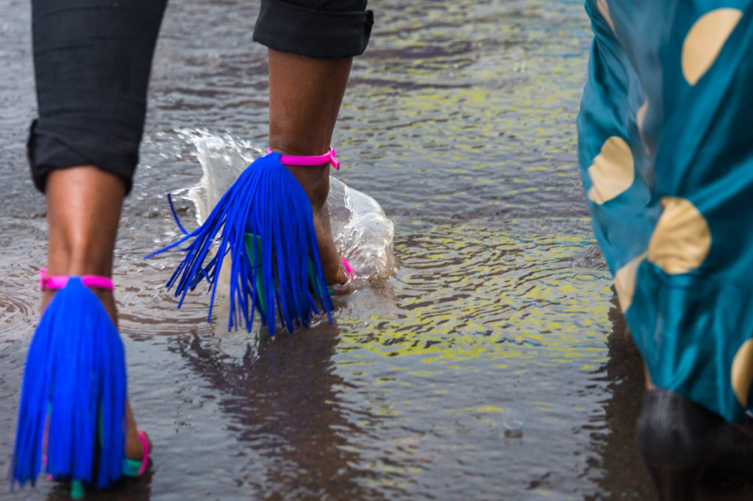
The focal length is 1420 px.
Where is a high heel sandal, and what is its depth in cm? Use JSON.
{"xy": [73, 392], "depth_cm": 138.8}
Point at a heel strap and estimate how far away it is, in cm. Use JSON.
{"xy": [64, 281], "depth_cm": 140.9}
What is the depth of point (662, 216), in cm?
137.4
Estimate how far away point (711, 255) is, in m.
1.347
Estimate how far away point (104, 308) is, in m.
1.426
